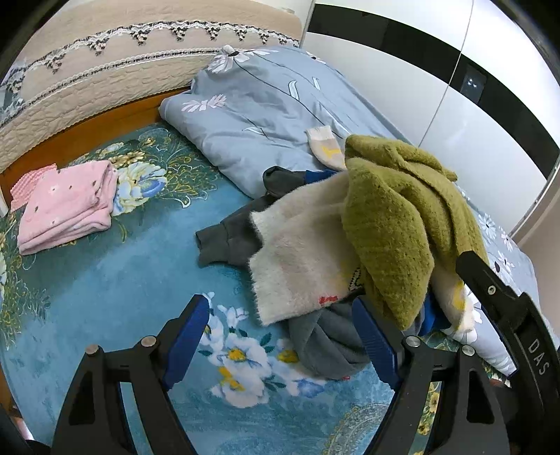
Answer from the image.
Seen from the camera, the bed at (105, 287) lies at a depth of 11 inches.
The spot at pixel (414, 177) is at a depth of 8 inches.
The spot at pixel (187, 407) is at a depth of 8 inches.
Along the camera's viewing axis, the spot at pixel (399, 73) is 34 inches out.
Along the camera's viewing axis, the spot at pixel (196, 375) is 10 inches out.
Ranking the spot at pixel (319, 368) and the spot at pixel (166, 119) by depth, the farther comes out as the spot at pixel (166, 119).
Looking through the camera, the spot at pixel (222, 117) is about 23 inches away.
